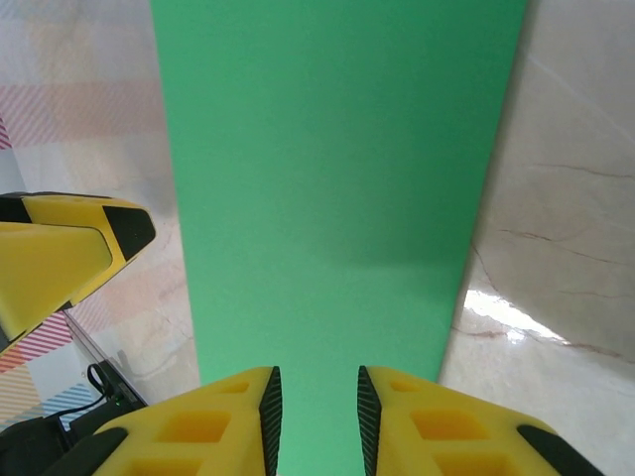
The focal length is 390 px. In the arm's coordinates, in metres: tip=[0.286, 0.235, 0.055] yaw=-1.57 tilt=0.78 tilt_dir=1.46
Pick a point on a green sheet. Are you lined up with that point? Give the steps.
Green sheet: at (331, 123)
Going straight down, the gripper lands at: (417, 312)
Gap right in the picture ≈ -0.034 m
Gap up in the picture ≈ 0.055 m
Picture right, in the arm's axes = (cos(yaw), sin(yaw)) = (cos(-1.57), sin(-1.57)) = (0.001, -1.000)
Picture up, in the arm's axes = (-sin(yaw), cos(yaw)) = (1.000, 0.001)
Move = gap right × picture right + gap up × picture up = -0.034 × (0.001, -1.000) + 0.055 × (1.000, 0.001) = (0.055, 0.034) m
Target = tip + move = (0.286, 0.235) + (0.055, 0.034) = (0.341, 0.269) m
Distance to move = √(0.055² + 0.034²) = 0.065 m
Lined up (within 0.02 m)? 0.065 ≥ 0.02, so no
